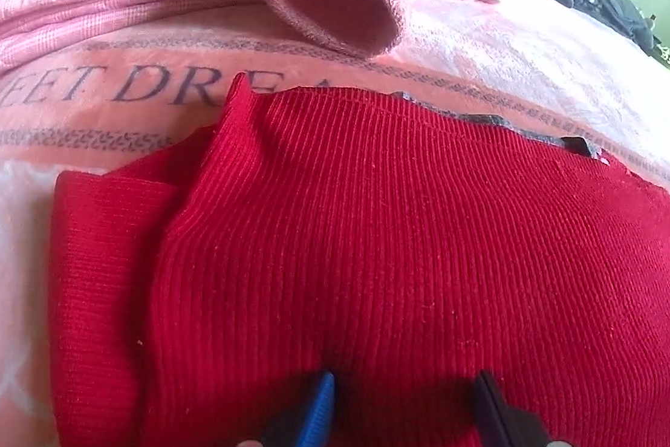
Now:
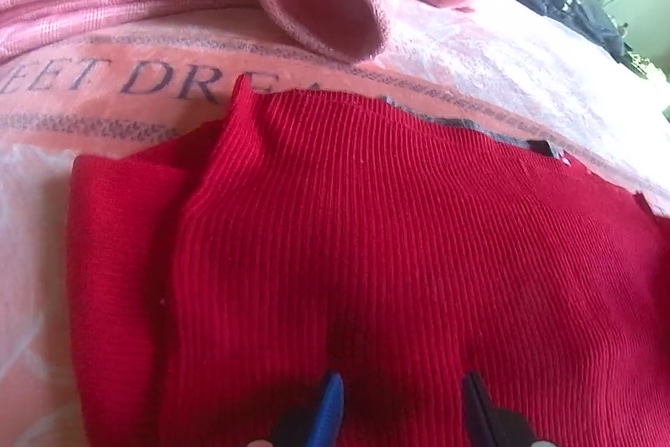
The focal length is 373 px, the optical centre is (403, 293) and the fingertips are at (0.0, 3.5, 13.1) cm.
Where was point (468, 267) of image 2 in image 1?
[494, 287]
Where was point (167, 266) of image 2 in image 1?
[149, 291]
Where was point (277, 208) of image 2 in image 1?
[271, 222]
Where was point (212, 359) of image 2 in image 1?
[195, 402]
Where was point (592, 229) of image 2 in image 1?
[634, 238]
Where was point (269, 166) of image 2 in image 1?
[267, 173]
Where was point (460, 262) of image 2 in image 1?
[485, 282]
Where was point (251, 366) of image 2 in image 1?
[237, 407]
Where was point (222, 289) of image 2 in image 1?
[207, 317]
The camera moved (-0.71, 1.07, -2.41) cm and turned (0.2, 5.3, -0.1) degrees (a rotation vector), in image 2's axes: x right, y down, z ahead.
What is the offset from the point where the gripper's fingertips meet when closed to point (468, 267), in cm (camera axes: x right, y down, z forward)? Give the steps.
Match in image 1: (494, 287)
Lens distortion: small
Corrected for the turn = (494, 287) rotated by (-0.2, -5.3, 0.1) degrees = (458, 289)
Parallax in y = 289 - 267 = 22 px
Pixels from centre = 289 - 293 = -4 px
Depth = (focal length * move down - pixels from centre * move ahead) / parallax = (373 * 1.07 - (-4) * (-2.41)) / 22 = (399.11 - 9.64) / 22 = 389.47 / 22 = 17.7 cm
Right of the camera = (x - centre x) * depth / focal length = (468 - 403) * 17.7 / 373 = 3.1 cm
Down from the camera = (y - centre y) * depth / focal length = (267 - 293) * 17.7 / 373 = -1.2 cm
From the fingertips = (right, down, depth) - fingertips = (3.1, -1.2, 17.7) - (0.0, 3.5, 13.1) = (3.1, -4.7, 4.6) cm
Between the fingers? no
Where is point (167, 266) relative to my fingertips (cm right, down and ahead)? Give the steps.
Match in image 1: (149, 291)
Lens distortion: too large to triangulate
Estimated depth ≈ 12.5 cm
Right of the camera ≈ -9.2 cm
Down from the camera ≈ -1.1 cm
From the fingertips = (right, down, depth) - fingertips = (-9.2, -1.1, 12.5) - (0.0, 3.5, 13.1) = (-9.2, -4.6, -0.6) cm
Between the fingers? no
